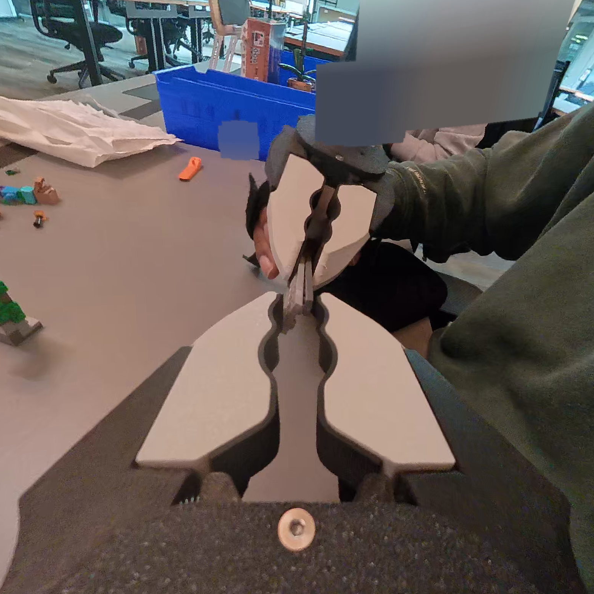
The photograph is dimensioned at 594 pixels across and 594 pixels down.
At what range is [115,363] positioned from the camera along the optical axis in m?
0.24

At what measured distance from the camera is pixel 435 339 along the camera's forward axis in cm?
30.5

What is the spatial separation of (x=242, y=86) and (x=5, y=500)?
2.595 ft

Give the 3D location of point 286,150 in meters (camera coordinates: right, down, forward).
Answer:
(-0.007, -0.095, 0.210)

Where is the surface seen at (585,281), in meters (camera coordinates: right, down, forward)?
(0.187, -0.009, 0.196)

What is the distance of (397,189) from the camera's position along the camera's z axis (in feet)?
1.11

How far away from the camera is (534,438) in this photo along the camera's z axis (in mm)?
184

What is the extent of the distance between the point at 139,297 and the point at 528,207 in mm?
405

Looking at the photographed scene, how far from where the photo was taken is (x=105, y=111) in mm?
646

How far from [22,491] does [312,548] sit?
214 millimetres

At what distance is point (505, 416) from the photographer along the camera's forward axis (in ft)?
0.68

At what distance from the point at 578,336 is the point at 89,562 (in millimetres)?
252

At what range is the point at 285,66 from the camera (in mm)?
962

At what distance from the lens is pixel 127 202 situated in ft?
1.37

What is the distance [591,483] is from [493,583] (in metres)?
0.17

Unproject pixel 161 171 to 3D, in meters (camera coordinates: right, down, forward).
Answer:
(-0.213, -0.193, 0.500)

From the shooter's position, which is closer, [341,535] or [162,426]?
[341,535]

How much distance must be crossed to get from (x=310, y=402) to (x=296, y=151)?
0.18 m

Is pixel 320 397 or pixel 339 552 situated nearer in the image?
pixel 339 552

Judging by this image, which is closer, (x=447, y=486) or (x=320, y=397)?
(x=447, y=486)

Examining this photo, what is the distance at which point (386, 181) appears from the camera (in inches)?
9.09
